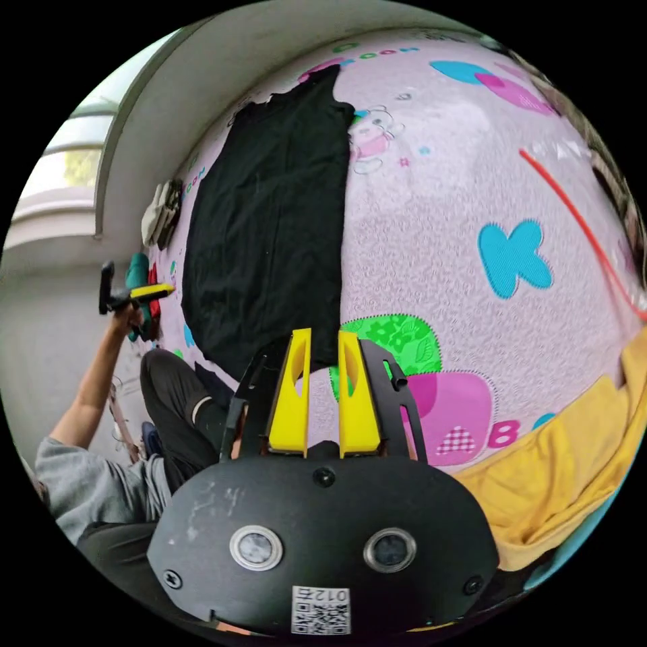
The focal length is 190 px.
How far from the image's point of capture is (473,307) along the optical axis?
0.157m

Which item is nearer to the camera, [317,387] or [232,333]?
[317,387]

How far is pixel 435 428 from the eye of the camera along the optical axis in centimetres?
18.5

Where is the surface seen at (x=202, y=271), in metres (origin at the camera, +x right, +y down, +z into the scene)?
(-0.305, -0.142, 0.403)

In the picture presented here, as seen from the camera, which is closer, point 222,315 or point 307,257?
point 307,257

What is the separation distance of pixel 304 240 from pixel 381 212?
0.360 ft

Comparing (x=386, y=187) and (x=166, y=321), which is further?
(x=166, y=321)

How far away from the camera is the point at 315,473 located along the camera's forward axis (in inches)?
1.75

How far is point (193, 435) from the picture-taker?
0.388 m

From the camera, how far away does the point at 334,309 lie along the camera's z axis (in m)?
0.236

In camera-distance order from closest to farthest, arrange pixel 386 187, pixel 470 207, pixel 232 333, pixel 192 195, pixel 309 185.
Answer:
pixel 470 207 → pixel 386 187 → pixel 309 185 → pixel 232 333 → pixel 192 195

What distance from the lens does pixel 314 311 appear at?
25.2cm

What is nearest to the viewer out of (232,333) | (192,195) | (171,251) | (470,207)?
(470,207)

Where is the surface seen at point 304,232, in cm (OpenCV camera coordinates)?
(-2.8, -13.6, 24.7)

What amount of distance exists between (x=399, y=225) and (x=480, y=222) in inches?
3.64

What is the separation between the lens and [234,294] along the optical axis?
338 mm

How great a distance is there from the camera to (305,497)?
3.8 centimetres

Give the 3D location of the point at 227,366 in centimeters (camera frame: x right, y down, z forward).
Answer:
(-21.6, 8.5, 38.4)

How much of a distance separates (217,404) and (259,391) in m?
0.439

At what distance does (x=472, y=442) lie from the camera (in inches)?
6.29

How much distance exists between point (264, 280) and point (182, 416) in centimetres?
41.3

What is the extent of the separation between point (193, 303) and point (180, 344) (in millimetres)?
226

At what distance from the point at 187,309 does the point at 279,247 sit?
39.9 centimetres
